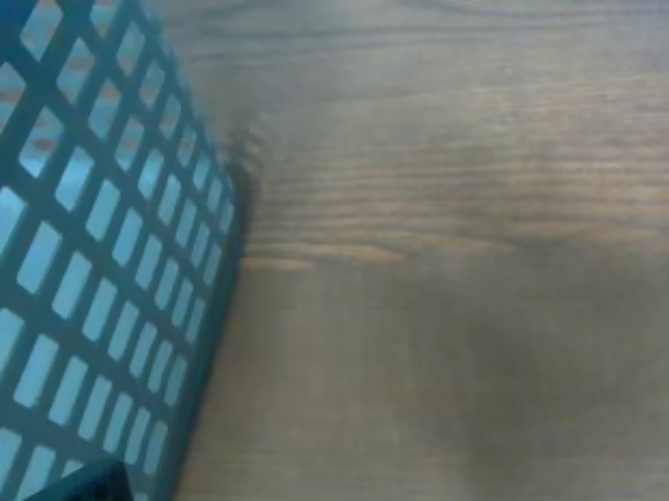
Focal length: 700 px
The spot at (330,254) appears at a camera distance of 0.467 m.
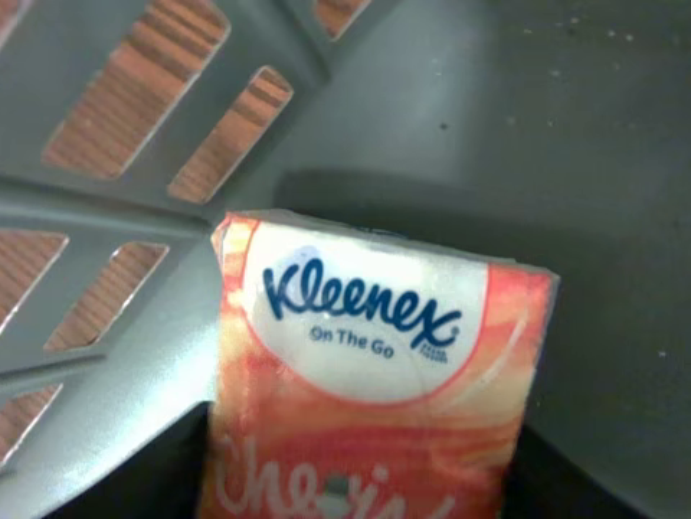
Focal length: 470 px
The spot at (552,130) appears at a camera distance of 0.094 m.
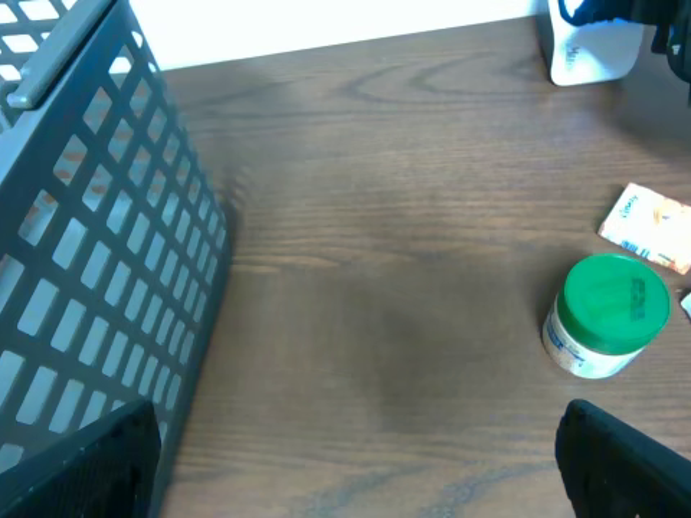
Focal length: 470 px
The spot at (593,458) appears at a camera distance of 0.081 m.
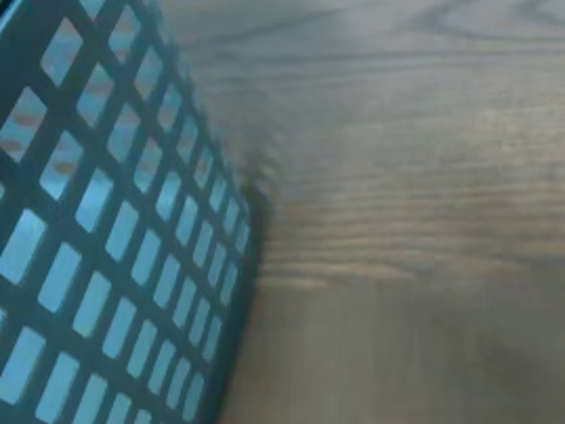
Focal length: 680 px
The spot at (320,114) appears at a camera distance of 0.558 m.
